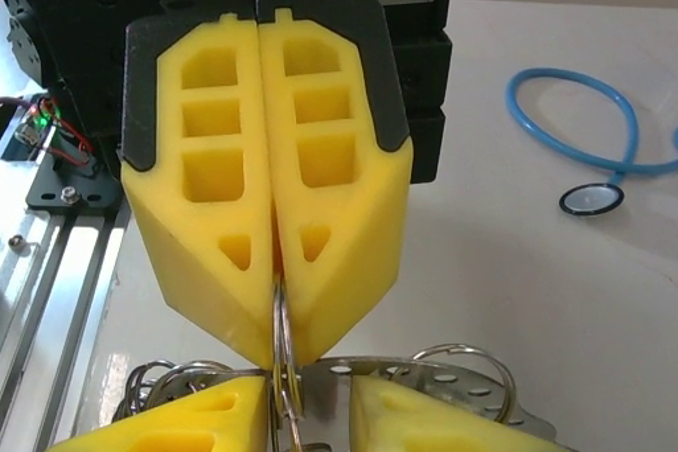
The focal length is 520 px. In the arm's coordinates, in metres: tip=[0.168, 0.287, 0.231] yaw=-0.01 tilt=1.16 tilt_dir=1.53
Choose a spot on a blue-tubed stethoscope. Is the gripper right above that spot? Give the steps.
Blue-tubed stethoscope: pixel (588, 200)
Where the gripper would land: (310, 402)
Error right in the picture ~ 0.237 m
Error up in the picture ~ 0.238 m
Picture right, in the arm's axes = (cos(yaw), sin(yaw)) = (cos(-0.01), sin(-0.01)) = (1.000, -0.010)
Picture up, in the arm's axes = (-sin(yaw), cos(yaw)) = (0.010, 1.000)
Move = error right * picture right + error up * picture up = 0.237 * (1.000, -0.010) + 0.238 * (0.010, 1.000) = (0.239, 0.236) m
New position = tip + move = (0.168, 0.287) + (0.239, 0.236) = (0.407, 0.523) m
Distance to move = sqrt(0.239**2 + 0.236**2) = 0.336 m
Lined up (within 0.02 m)? 0.336 >= 0.02, so no
